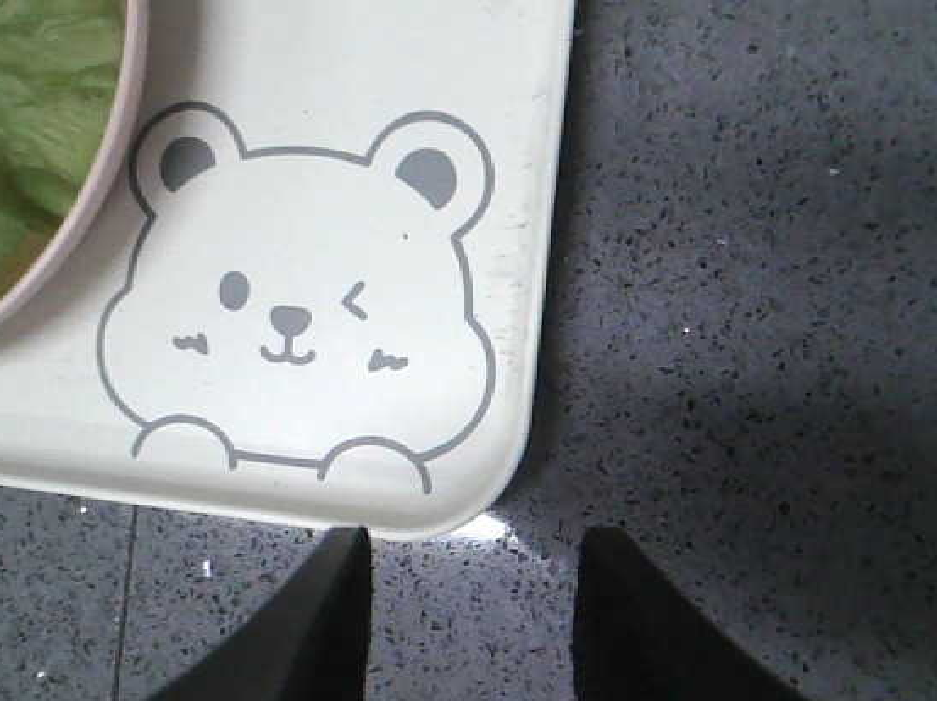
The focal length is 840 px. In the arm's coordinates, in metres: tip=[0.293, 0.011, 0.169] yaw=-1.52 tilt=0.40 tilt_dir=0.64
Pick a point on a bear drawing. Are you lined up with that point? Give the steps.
Bear drawing: pixel (292, 314)
Spot straight below the gripper: (557, 482)
Error right in the picture ≈ -0.073 m
Error up in the picture ≈ 0.042 m
Picture right, in the arm's axes = (cos(yaw), sin(yaw)) = (cos(-1.52), sin(-1.52)) = (0.051, -0.999)
Picture up, in the arm's axes = (-sin(yaw), cos(yaw)) = (0.999, 0.051)
Move = error right × picture right + error up × picture up = -0.073 × (0.051, -0.999) + 0.042 × (0.999, 0.051) = (0.038, 0.075) m
Goal = tip + move = (0.293, 0.011) + (0.038, 0.075) = (0.331, 0.086) m
Distance to move = √(0.038² + 0.075²) = 0.084 m
Lined up (within 0.02 m)? 0.084 ≥ 0.02, so no
